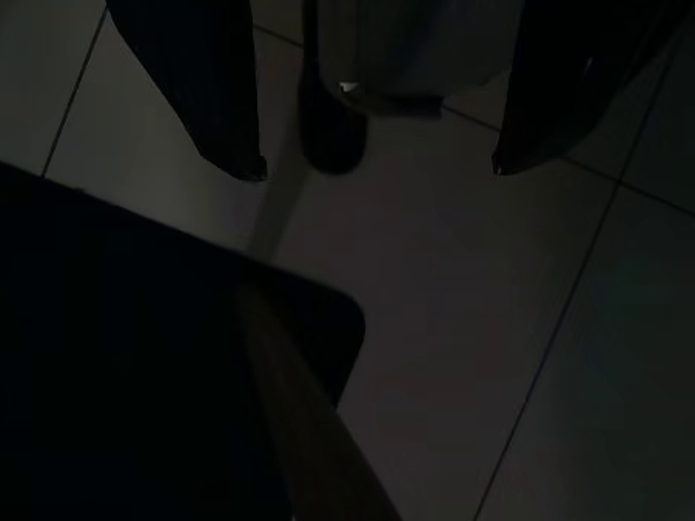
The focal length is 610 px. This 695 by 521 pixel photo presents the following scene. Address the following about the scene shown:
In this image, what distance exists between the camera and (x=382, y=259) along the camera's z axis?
70.4 cm

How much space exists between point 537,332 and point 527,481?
18.6 cm

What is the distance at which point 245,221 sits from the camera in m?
0.687

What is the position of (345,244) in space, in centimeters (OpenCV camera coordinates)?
(-0.2, -1.8, 69.8)

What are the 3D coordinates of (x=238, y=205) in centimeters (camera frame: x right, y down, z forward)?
(-12.3, -6.1, 68.4)

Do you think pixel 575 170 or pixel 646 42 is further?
pixel 575 170

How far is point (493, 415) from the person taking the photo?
29.25 inches

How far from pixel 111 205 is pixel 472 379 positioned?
462 millimetres

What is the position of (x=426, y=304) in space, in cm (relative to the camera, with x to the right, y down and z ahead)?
(9.1, 5.1, 71.6)

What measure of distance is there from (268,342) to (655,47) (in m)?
0.474

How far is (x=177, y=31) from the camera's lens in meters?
0.076

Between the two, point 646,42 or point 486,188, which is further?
point 486,188

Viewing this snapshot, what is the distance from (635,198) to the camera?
718 millimetres

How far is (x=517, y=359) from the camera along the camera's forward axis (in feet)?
2.412

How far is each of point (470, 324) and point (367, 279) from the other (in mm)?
134

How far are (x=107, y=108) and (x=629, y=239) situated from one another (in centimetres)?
61.5

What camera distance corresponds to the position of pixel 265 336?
0.541 metres

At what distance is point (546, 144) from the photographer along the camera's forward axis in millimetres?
104

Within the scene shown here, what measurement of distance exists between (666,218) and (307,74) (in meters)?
0.449

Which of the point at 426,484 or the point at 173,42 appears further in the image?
the point at 426,484

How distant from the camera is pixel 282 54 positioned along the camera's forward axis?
2.176 feet
